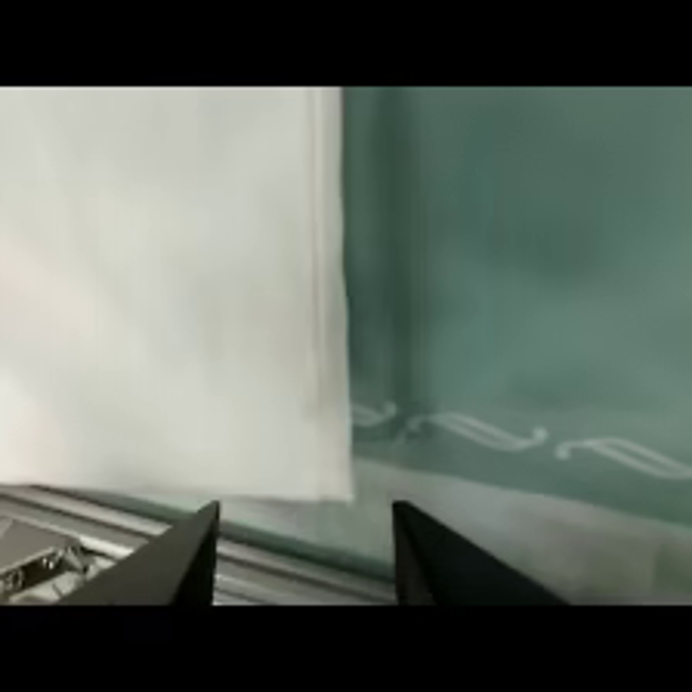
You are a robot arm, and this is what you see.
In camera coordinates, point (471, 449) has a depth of 21 cm.
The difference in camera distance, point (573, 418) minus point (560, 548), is -4 cm.
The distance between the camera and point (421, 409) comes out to 20 cm.
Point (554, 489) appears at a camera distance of 21 cm.
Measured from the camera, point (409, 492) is 24 cm away.
